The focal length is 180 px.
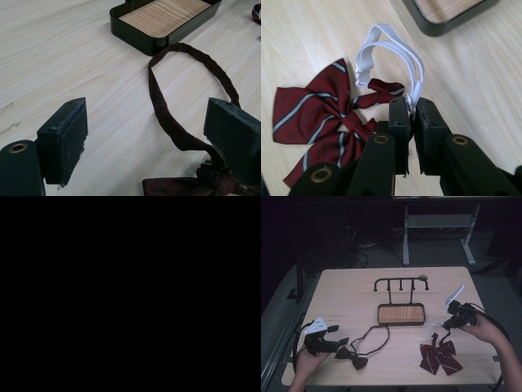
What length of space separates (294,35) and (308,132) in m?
0.11

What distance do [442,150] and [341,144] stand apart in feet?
0.44

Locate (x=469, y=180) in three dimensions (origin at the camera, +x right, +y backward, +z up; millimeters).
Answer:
(22, -50, -23)

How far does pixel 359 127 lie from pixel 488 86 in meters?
0.14

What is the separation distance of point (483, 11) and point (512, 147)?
0.476ft

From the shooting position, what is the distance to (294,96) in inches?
7.38

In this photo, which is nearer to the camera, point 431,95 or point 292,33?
point 431,95

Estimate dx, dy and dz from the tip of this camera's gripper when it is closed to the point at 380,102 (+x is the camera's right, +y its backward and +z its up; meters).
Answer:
(-0.021, -0.072, 0.002)

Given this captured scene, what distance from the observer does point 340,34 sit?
20.0 cm

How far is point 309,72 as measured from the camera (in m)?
0.20

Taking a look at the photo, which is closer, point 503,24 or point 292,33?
point 503,24

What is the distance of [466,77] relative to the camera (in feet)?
0.60

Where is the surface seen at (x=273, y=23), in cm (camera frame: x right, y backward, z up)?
(-14.0, -21.0, 8.9)

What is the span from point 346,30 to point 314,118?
10.3 cm

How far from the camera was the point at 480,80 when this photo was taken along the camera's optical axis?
0.601 ft

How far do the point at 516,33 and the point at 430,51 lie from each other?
3.62 inches

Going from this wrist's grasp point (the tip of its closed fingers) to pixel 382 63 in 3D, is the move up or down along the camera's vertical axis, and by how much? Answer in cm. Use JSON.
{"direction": "up", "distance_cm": 4.3}

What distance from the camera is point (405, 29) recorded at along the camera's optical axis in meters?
0.19

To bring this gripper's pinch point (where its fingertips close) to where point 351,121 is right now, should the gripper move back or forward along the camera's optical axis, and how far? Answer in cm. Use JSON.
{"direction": "forward", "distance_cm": 6.3}

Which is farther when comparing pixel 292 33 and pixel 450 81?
pixel 292 33

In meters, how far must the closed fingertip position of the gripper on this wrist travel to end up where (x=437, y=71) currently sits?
0.09

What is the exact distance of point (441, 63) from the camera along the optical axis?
18.8cm

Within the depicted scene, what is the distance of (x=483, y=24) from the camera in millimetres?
188

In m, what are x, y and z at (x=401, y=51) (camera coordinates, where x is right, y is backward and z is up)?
(0.006, -0.106, 0.028)

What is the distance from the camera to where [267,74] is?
0.673ft
